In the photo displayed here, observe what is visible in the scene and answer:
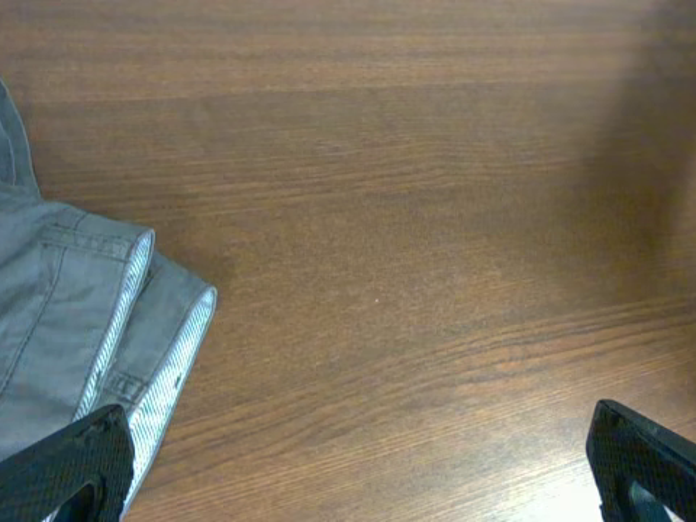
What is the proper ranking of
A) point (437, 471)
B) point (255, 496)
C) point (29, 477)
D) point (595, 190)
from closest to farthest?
point (29, 477) → point (255, 496) → point (437, 471) → point (595, 190)

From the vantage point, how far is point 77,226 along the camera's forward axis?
265 mm

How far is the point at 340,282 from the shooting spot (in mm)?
346

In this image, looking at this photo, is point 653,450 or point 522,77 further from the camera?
point 522,77

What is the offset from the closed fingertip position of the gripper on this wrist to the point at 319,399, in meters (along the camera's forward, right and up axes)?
(0.217, -0.021, -0.058)

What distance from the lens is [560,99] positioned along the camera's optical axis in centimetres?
47.3

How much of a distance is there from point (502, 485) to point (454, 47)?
396 millimetres

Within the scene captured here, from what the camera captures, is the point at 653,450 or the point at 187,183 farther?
the point at 187,183

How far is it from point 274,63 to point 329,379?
0.882 feet

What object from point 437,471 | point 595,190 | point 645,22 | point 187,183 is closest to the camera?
point 437,471

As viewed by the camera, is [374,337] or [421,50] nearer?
[374,337]

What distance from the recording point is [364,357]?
0.330 m

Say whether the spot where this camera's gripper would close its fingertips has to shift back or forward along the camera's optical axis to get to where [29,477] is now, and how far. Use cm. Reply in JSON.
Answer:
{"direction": "back", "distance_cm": 2.6}

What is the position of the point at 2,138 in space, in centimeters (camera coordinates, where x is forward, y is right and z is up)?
(30.8, -22.2, 7.9)

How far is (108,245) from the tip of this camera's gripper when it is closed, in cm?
22.0

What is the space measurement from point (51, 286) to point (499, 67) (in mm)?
432

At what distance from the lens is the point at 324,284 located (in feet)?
1.125

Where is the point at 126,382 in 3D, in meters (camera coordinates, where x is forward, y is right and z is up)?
(0.269, -0.125, -0.068)

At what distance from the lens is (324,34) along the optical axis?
0.431 m

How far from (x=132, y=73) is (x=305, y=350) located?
0.833ft

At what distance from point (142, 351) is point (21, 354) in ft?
0.191

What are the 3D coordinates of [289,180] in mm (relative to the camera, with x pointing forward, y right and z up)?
(368, -45, 62)

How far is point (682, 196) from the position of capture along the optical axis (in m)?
0.464

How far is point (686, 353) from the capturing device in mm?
394

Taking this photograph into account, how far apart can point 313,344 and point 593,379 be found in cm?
22.5

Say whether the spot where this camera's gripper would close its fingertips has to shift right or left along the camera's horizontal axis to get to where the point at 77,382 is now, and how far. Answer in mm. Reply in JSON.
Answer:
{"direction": "left", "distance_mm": 141}

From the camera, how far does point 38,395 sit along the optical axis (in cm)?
23.7
